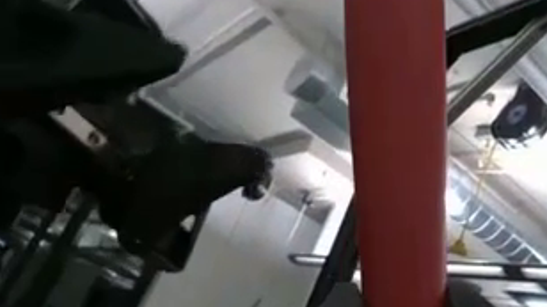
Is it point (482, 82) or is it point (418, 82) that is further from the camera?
point (482, 82)

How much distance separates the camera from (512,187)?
3518mm

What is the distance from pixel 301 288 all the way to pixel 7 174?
504.2cm

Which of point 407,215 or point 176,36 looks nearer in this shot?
point 407,215

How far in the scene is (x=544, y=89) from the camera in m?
2.038

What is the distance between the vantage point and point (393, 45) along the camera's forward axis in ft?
0.285

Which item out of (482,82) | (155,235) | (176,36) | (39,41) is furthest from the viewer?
(176,36)

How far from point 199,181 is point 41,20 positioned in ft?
0.273

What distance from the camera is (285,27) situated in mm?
3337

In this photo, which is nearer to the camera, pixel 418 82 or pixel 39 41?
pixel 418 82

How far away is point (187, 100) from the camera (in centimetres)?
484.3

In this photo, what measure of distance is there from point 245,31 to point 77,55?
342.7cm

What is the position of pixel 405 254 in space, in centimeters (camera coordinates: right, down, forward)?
(2.0, 1.6, 8.6)

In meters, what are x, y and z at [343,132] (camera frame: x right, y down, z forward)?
(0.403, -0.118, 3.265)

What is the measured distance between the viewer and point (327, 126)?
130.35 inches

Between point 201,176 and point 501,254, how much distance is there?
12.449 ft

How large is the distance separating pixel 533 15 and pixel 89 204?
607mm

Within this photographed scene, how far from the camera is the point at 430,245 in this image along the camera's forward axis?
87 millimetres

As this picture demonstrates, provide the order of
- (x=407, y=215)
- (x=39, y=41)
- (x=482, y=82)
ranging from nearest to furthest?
1. (x=407, y=215)
2. (x=39, y=41)
3. (x=482, y=82)

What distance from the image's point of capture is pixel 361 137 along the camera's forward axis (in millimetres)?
91

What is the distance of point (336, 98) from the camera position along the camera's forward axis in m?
3.124

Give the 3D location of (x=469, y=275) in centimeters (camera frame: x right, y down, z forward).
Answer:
(116.1, 72.3, 324.0)
